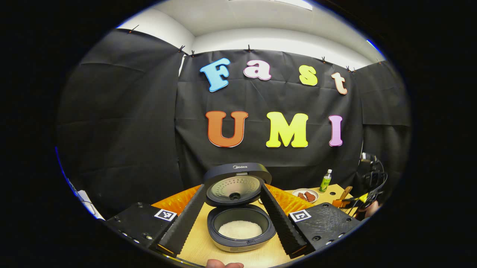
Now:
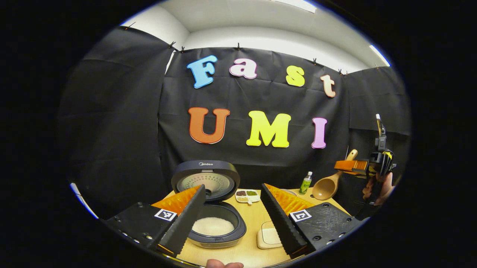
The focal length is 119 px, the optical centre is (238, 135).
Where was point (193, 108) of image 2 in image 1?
[210, 111]
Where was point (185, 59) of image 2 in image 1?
[196, 63]
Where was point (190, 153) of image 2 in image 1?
[209, 157]
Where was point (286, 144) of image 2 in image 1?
[305, 144]
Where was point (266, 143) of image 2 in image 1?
[285, 144]
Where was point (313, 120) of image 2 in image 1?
[330, 118]
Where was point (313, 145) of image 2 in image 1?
[330, 143]
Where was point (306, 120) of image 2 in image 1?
[322, 118]
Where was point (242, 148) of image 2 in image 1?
[262, 150]
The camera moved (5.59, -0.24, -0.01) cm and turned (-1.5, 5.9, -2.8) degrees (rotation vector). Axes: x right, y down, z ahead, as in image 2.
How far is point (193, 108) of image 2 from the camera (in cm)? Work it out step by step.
Same point in image 1: (210, 111)
Lens distortion: too large to triangulate
Depth ~ 84.3 cm
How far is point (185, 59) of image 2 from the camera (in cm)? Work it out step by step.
Same point in image 1: (196, 63)
Lens distortion: too large to triangulate
Depth ~ 79.3 cm
